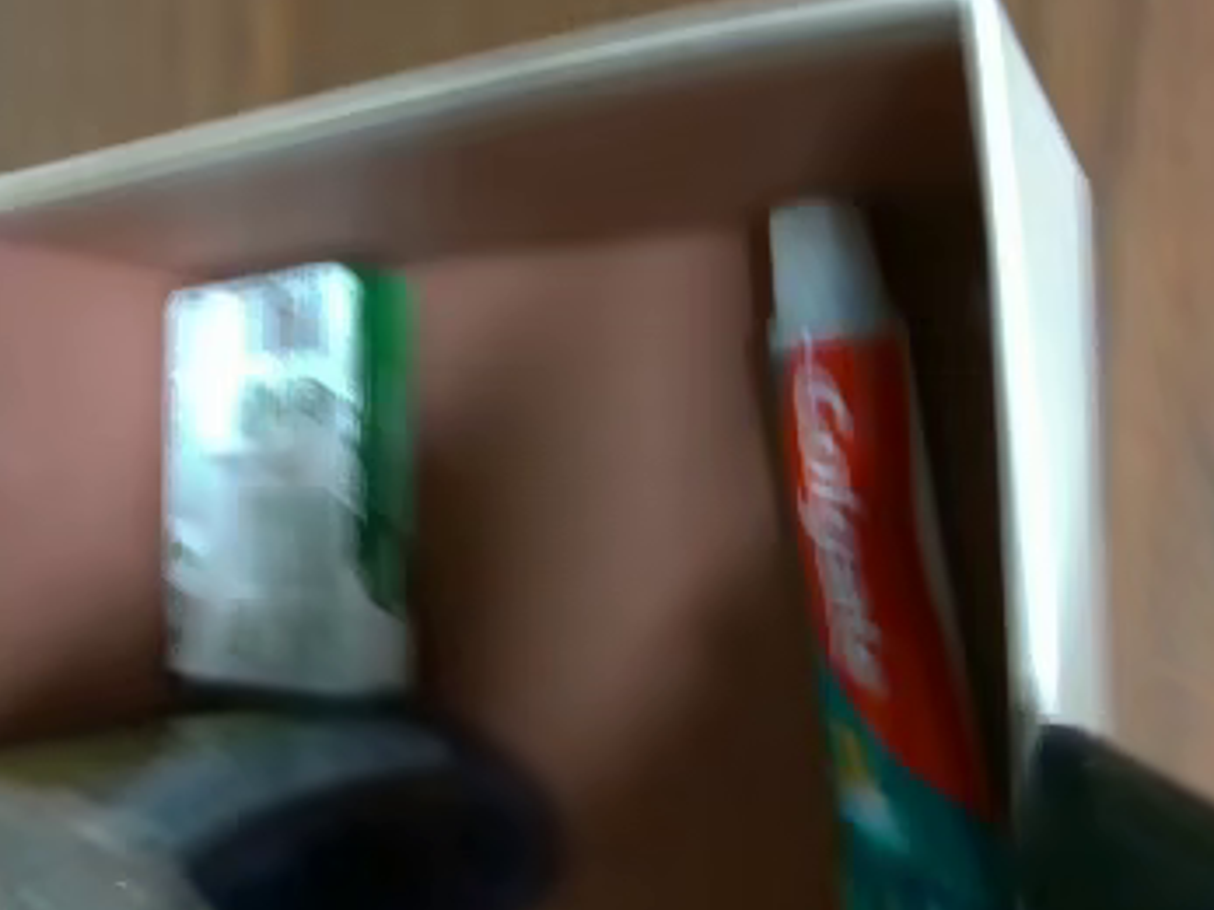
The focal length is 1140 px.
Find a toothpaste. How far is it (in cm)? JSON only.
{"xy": [925, 890], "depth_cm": 16.5}
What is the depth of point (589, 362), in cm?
22.3
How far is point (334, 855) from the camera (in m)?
0.174
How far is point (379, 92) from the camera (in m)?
0.144
